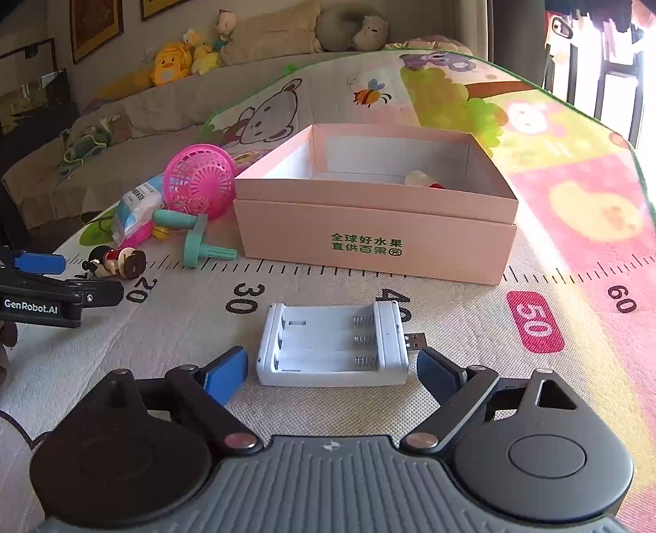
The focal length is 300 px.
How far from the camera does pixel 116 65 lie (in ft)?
4.563

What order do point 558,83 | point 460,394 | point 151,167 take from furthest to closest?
point 558,83
point 151,167
point 460,394

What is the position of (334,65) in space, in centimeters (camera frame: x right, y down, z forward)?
(1.4, -48.7, 63.2)

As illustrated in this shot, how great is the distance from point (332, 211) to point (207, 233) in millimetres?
149

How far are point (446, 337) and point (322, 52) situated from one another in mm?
1324

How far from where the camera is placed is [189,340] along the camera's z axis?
0.182 meters

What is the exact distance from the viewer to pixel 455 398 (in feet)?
0.234

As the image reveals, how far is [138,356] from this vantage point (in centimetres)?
17.1

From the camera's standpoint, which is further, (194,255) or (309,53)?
(309,53)

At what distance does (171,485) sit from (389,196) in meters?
0.182

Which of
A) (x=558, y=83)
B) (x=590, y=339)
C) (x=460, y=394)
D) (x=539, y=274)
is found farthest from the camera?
(x=558, y=83)

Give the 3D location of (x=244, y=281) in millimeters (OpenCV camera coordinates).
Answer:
(-63, 11, 227)

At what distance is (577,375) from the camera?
0.133 metres

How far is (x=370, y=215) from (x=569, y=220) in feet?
0.790

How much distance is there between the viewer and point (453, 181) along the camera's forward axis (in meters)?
0.346

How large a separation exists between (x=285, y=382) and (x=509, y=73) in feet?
2.065

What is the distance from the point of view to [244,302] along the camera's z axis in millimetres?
208

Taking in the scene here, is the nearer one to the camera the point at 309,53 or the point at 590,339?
the point at 590,339

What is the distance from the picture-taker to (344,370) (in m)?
0.140

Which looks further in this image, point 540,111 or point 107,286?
point 540,111

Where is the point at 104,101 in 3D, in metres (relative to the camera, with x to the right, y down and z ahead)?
(-1.440, -1.084, 1.378)

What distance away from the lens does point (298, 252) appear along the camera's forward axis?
231mm

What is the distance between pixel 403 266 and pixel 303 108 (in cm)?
56.7
